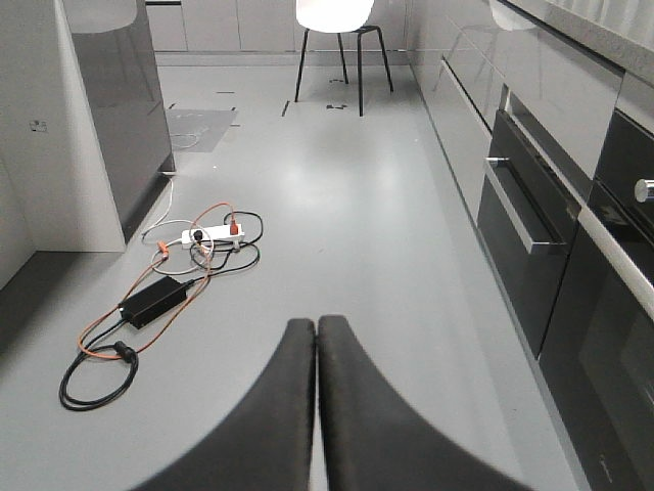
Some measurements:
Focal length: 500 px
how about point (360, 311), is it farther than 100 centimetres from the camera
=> Yes.
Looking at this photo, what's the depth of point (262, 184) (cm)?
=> Depth: 220.8 centimetres.
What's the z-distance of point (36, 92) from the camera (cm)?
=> Around 148.3 centimetres.
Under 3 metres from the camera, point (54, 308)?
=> Yes.
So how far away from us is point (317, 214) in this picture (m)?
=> Point (317, 214) sits about 1.988 metres away.
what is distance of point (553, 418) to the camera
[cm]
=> Close to 114.4 centimetres.
